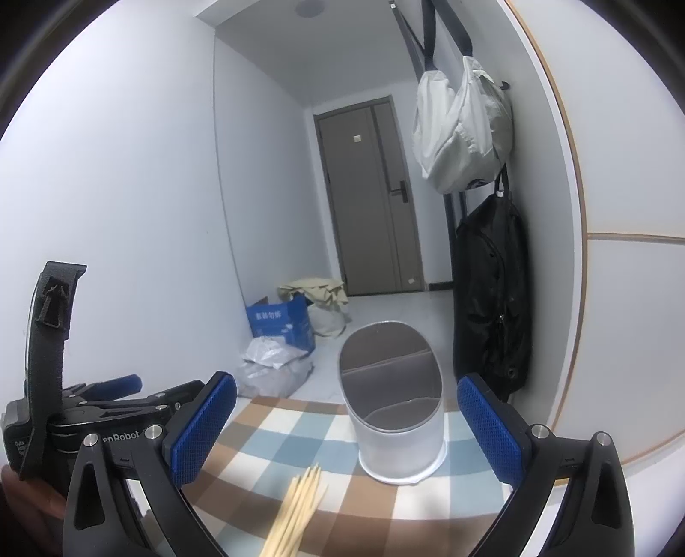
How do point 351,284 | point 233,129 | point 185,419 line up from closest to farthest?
point 185,419, point 233,129, point 351,284

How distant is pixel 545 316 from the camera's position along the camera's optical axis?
38.2 cm

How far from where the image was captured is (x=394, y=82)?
76.82 inches

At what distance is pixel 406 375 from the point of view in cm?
29.0

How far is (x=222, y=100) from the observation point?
47.33 inches

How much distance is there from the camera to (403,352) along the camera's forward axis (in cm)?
31.2

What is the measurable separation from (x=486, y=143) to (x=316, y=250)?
2119 millimetres

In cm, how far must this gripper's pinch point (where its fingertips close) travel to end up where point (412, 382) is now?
18.7

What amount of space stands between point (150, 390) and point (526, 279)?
130.8 cm

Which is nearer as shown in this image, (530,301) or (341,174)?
(530,301)

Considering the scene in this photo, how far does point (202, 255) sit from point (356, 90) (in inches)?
89.21

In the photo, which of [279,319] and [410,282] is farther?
[410,282]

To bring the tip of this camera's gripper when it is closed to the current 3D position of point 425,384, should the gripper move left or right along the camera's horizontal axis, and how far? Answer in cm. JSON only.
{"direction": "right", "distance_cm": 8.8}

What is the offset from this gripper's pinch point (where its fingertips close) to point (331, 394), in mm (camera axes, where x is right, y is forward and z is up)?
(-82, 1044, -427)

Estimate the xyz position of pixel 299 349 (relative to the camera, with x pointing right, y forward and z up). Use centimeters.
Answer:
(-26.3, 138.0, -28.9)

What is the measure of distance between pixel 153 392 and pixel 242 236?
1012mm

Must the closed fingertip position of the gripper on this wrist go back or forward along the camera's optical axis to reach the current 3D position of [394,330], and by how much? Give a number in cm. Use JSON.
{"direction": "forward", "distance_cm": 19.4}

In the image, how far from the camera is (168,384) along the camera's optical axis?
2.957 ft

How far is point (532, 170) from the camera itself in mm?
338

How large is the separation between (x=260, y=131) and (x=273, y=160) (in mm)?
271

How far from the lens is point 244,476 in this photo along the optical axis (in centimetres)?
29.5

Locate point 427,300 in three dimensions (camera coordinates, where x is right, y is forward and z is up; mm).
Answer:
(690, 2235, -39)

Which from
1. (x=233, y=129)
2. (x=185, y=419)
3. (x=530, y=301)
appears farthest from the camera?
(x=233, y=129)

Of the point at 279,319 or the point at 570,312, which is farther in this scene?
the point at 279,319

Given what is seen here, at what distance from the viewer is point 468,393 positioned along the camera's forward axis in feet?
0.309

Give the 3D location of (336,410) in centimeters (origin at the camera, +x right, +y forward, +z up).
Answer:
(-2.1, 43.8, -20.4)

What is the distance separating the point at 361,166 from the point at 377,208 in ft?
1.496
